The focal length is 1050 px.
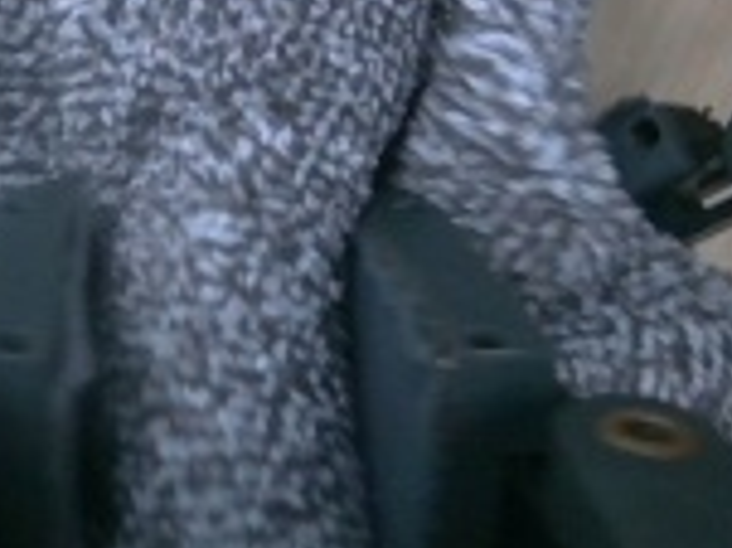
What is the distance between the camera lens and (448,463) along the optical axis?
0.074 meters

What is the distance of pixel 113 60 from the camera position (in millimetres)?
94

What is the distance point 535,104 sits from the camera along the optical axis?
99mm

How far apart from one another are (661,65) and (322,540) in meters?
0.104

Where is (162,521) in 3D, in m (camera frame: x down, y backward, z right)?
(0.019, -0.079, -0.015)

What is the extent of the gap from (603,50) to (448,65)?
6.8 centimetres

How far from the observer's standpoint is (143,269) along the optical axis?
0.087m

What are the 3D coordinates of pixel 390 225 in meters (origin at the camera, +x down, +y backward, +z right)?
(-0.004, -0.091, 0.002)

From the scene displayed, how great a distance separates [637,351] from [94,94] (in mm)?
51

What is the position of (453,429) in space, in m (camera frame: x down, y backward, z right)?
(0.010, -0.073, 0.005)

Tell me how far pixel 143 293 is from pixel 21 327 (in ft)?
0.050

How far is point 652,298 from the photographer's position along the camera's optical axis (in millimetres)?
97

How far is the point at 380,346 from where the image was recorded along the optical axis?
0.267 ft

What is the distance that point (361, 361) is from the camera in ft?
0.280

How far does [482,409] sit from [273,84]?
1.42 inches

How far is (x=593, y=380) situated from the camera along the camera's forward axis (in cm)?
9.3

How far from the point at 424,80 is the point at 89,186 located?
32 mm

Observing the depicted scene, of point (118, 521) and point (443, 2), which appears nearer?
point (118, 521)

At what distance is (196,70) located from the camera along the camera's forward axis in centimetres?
9.4
